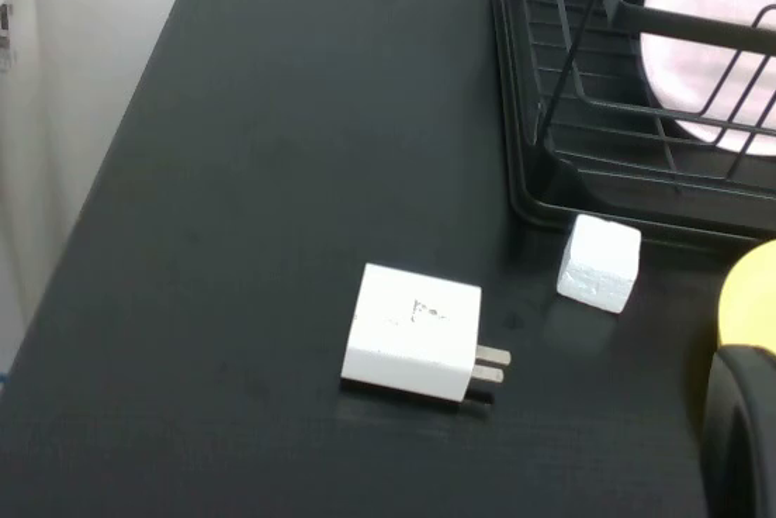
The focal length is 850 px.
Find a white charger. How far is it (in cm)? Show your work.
Location: (414, 331)
Edge pixels: (353, 320), (509, 353)
Apparent size = sqrt((509 - 353)^2 + (353 - 320)^2) = 159 px
Physical size: about 7.0 cm
Distance from the camera = focal length * physical size / apparent size = 850 * 7.0 / 159 = 37.4 cm
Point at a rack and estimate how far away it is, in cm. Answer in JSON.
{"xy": [595, 145], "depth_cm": 52.3}
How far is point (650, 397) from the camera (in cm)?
39.3
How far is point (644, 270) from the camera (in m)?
0.460
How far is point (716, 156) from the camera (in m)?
0.536
